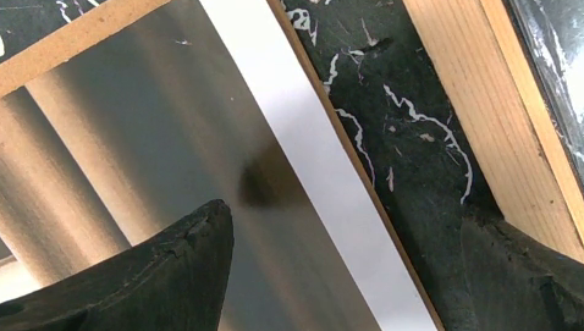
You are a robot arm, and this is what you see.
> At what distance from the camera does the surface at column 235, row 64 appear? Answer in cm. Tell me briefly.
In this image, the depth of the surface at column 235, row 64 is roughly 14.0 centimeters.
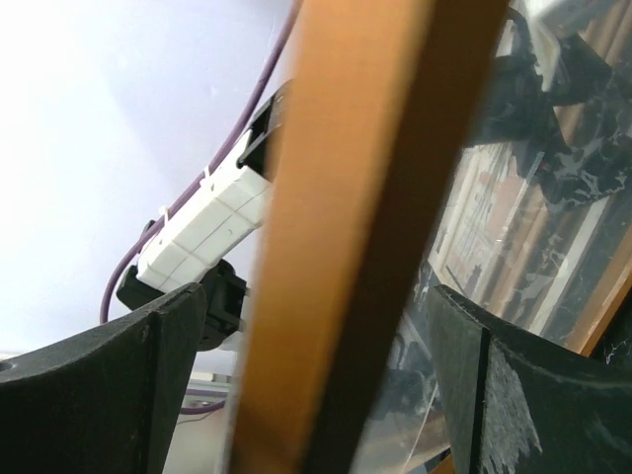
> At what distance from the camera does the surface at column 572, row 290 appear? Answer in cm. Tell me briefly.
In this image, the depth of the surface at column 572, row 290 is roughly 36.5 centimeters.
